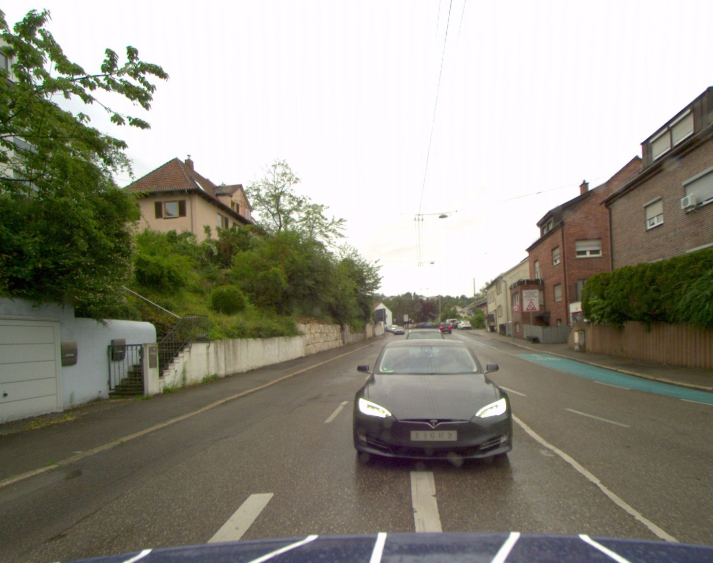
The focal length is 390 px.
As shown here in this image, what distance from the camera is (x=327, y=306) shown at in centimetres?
3523

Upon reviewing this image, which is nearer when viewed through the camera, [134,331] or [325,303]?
[134,331]

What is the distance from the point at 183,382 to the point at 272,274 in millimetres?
9496

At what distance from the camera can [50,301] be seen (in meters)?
9.49

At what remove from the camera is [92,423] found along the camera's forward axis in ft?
27.4

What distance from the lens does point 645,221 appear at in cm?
1889

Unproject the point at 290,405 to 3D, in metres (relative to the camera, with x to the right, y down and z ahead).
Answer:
(-1.64, 3.12, 9.66)

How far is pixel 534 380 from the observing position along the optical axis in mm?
11849

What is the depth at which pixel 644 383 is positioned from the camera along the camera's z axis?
1126 cm

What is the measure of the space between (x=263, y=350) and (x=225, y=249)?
10.4 meters

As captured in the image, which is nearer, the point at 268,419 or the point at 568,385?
the point at 268,419

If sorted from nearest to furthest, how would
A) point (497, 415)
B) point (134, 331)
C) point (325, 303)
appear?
point (497, 415) → point (134, 331) → point (325, 303)

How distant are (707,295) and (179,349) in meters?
16.2

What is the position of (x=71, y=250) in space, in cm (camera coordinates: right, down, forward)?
(-637, -64, 951)

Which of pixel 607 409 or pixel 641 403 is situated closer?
pixel 607 409

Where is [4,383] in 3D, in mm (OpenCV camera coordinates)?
(-7126, 2112, 8303)

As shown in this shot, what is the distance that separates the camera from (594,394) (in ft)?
30.5

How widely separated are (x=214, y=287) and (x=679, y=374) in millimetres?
20783

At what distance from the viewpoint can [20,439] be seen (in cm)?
721

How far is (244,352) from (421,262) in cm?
2946

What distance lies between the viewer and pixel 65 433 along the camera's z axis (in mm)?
7617

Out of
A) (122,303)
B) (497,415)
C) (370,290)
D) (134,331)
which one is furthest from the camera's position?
(370,290)

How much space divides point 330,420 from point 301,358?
53.5 ft
